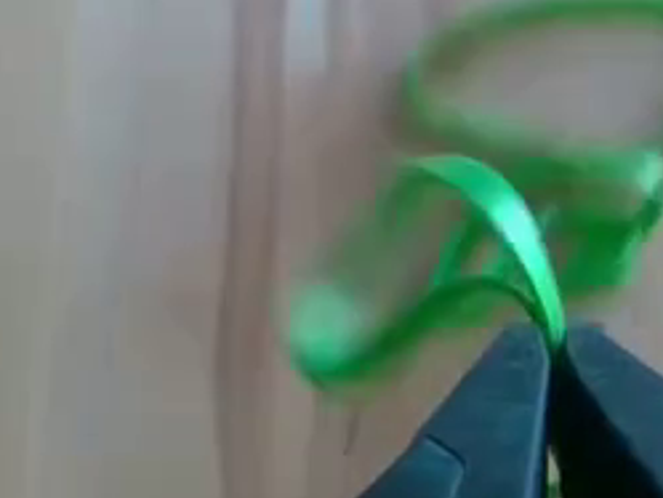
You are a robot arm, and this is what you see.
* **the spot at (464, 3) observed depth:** 0.19 m
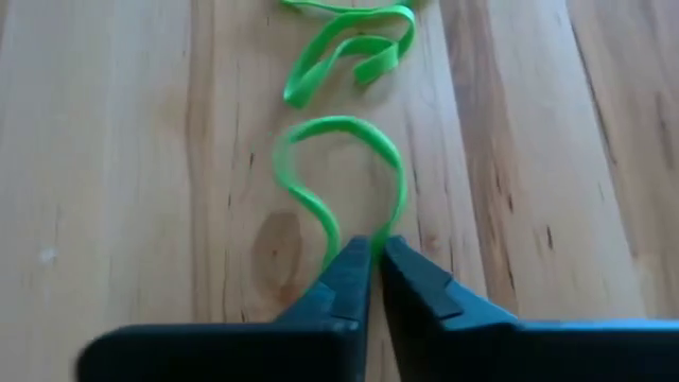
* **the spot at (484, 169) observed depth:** 0.11 m
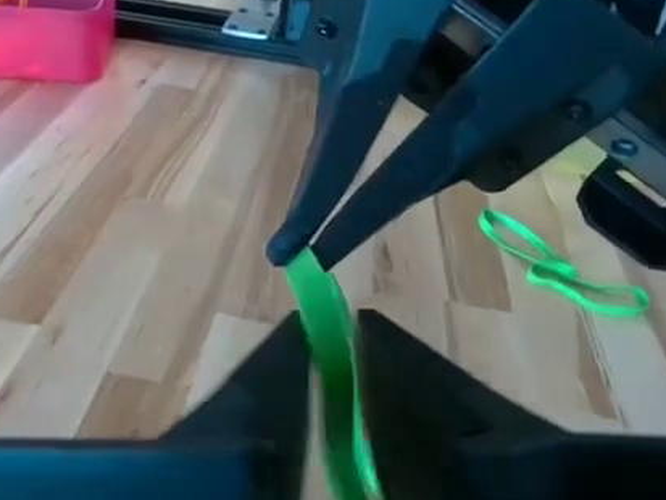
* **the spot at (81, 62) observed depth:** 0.44 m
